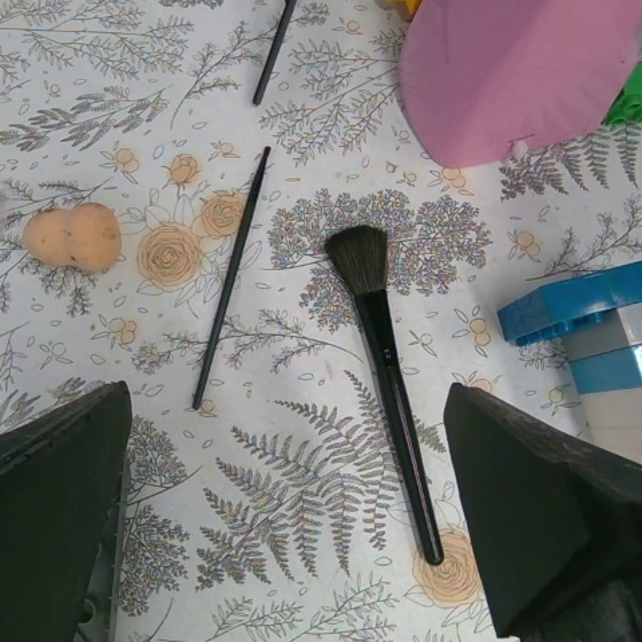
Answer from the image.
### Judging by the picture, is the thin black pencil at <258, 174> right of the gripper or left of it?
left

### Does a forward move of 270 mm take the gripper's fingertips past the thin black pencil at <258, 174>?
yep

